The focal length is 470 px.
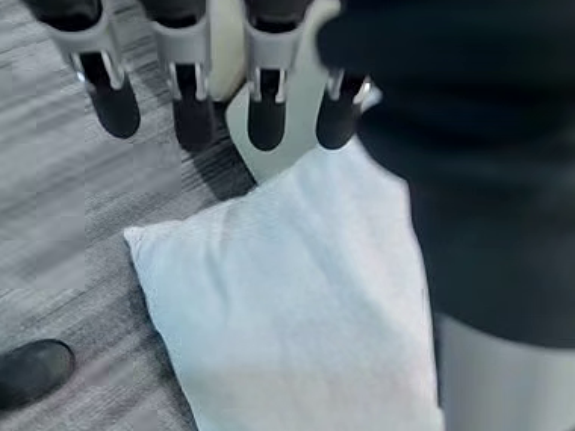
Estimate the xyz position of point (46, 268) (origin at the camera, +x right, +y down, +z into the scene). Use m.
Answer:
(-0.306, 0.066, 0.572)

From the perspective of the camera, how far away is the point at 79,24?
0.126m

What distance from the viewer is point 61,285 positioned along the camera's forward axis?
0.572 m

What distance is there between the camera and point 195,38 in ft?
0.490

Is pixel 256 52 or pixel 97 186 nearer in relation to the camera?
pixel 256 52

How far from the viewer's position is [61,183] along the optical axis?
2.047 feet

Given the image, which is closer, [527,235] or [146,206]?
[527,235]

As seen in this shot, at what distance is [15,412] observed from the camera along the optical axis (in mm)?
497

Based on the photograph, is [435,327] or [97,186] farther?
[97,186]

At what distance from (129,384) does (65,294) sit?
0.141 metres

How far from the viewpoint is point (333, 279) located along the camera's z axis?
0.415m

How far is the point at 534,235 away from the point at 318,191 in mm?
367

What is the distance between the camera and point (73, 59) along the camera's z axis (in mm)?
140

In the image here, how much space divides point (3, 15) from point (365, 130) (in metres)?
0.781

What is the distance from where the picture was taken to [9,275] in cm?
55.2

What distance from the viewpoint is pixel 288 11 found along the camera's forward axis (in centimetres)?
13.9

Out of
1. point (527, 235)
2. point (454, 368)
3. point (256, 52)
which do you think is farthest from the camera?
point (256, 52)

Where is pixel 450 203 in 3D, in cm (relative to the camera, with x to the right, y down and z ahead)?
(2.2, -0.1, 6.8)

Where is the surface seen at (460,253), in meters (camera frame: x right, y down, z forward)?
(0.025, 0.006, 0.072)

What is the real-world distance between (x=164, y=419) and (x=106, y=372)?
0.094 meters

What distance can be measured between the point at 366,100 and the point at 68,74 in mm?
655

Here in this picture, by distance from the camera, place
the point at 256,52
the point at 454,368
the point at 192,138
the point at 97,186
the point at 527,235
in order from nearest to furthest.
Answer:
the point at 527,235 → the point at 454,368 → the point at 256,52 → the point at 192,138 → the point at 97,186
